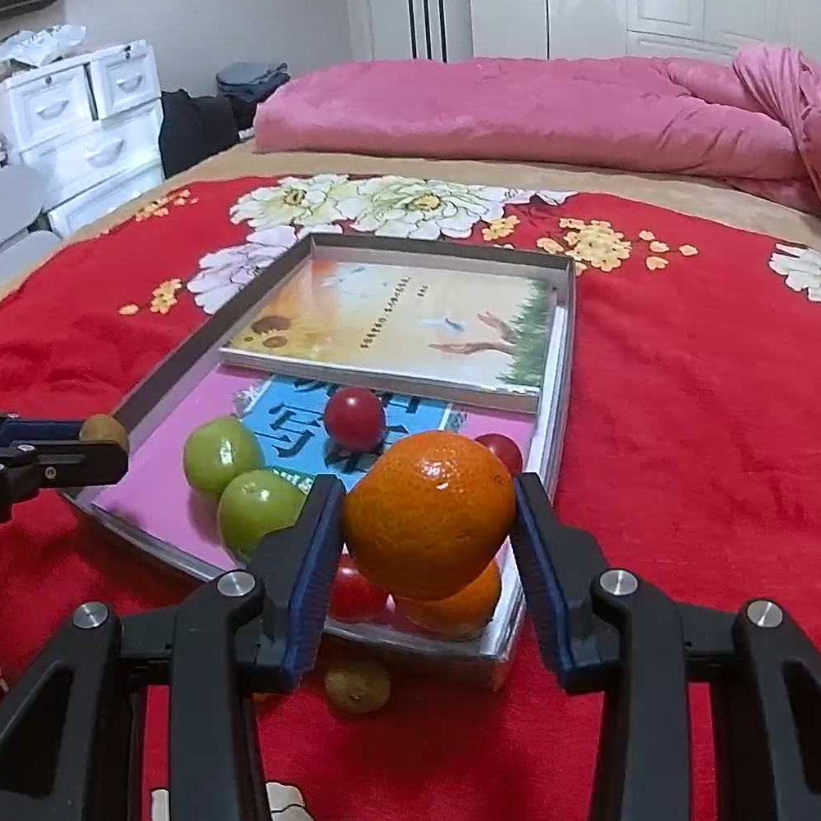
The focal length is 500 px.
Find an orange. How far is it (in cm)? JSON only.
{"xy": [433, 510], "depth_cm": 9.8}
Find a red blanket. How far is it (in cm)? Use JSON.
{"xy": [764, 436], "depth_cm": 23.3}
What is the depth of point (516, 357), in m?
0.294
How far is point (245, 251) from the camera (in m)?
0.441
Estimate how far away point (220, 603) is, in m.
0.070
